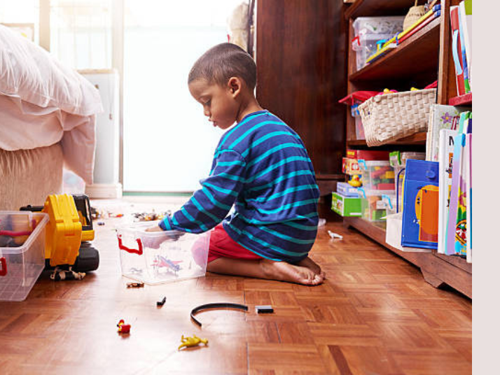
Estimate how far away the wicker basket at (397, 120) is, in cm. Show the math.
Edges: (361, 120), (436, 103)
Actual size ≈ 25.6 cm
Size in pixels = sqrt((436 - 361)^2 + (120 - 103)^2) = 77 px
Focal length ≈ 450 px
Depth = focal length * actual size / size in pixels = 450 * 25.6 / 77 = 149.6 cm
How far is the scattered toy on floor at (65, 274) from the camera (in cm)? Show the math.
Edges: (50, 274), (86, 273)
Actual size ≈ 9.9 cm
Size in pixels = sqrt((86 - 50)^2 + (274 - 273)^2) = 36 px
Depth = focal length * actual size / size in pixels = 450 * 9.9 / 36 = 123.8 cm
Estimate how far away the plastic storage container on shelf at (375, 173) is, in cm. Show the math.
Edges: (360, 175), (395, 175)
Actual size ≈ 15.1 cm
Size in pixels = 395 - 360 = 35 px
Depth = focal length * actual size / size in pixels = 450 * 15.1 / 35 = 194.1 cm
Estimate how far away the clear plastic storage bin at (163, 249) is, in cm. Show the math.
Edges: (118, 250), (208, 250)
Actual size ≈ 25.1 cm
Size in pixels = 208 - 118 = 90 px
Depth = focal length * actual size / size in pixels = 450 * 25.1 / 90 = 125.5 cm
